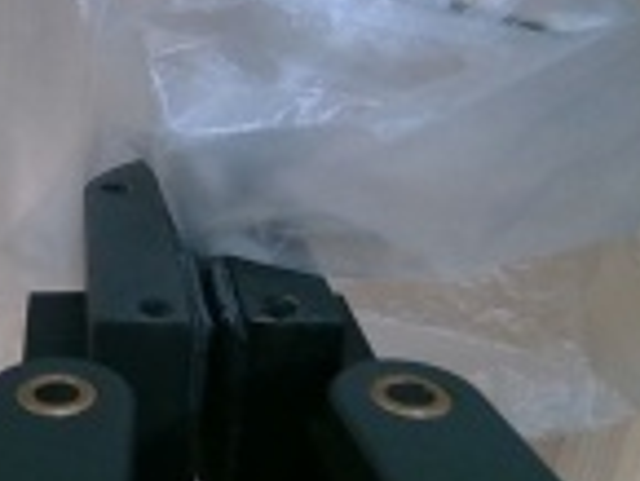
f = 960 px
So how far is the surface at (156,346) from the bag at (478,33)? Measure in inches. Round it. The distance is about 2 in.
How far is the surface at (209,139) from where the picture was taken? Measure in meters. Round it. It's 0.11 m away.
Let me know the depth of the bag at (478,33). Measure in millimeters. Maybe 101 mm.
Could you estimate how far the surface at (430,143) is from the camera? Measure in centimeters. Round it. Its depth is about 10 cm.
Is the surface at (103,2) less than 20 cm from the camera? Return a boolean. True
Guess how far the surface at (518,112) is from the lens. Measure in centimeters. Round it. The camera is 10 cm from the surface at (518,112).
